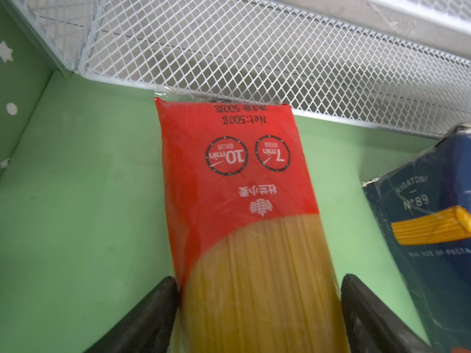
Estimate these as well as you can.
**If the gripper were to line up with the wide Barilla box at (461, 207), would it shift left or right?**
right

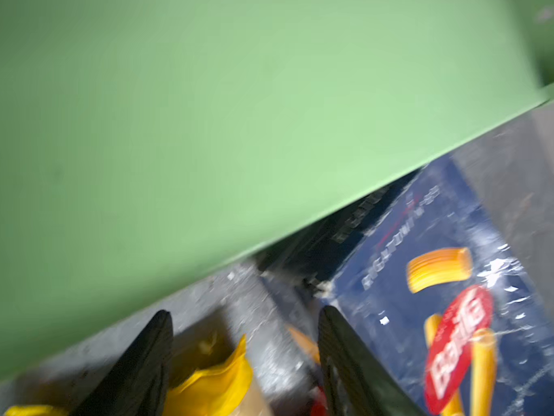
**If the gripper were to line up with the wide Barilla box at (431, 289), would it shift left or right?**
right

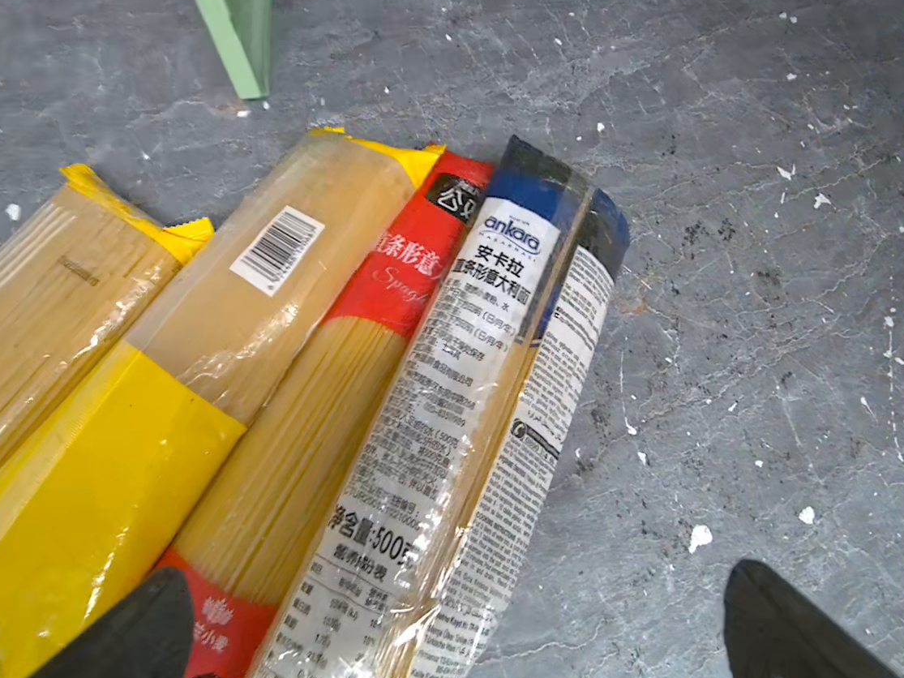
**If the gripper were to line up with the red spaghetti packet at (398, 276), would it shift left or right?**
left

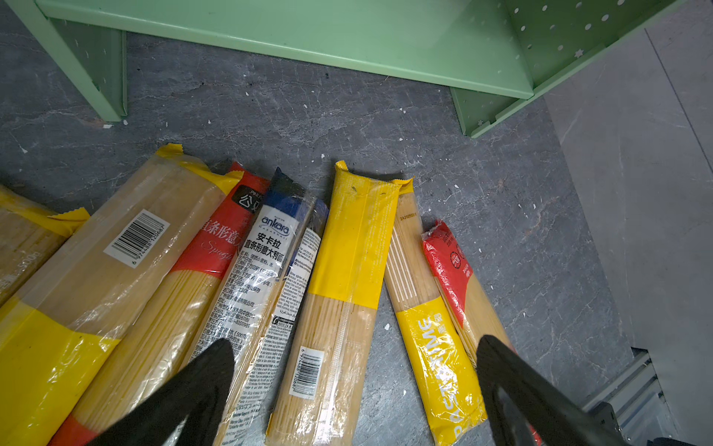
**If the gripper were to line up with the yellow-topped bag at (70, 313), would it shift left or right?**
left

